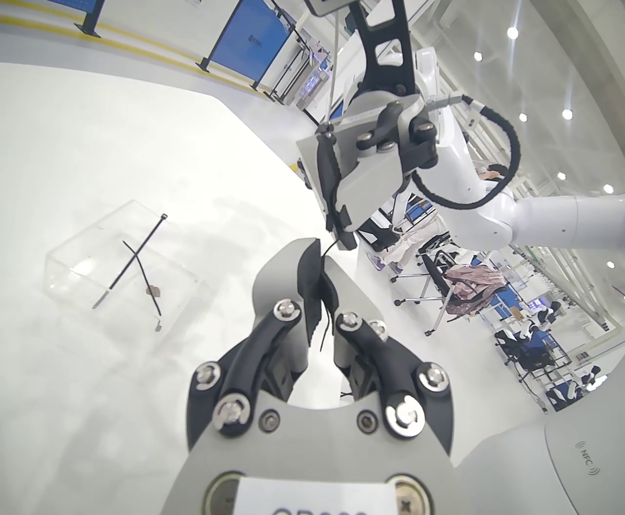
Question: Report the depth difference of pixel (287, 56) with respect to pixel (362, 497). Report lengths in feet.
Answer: 11.7 ft.

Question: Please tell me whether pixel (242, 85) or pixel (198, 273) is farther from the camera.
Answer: Pixel (242, 85).

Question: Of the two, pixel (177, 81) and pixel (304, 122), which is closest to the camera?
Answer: Pixel (177, 81).

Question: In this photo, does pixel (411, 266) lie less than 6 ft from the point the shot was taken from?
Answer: No.

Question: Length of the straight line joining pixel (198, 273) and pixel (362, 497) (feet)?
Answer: 0.9 ft.

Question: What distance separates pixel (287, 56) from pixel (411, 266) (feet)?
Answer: 12.6 ft.

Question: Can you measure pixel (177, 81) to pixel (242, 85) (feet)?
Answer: 5.4 ft.

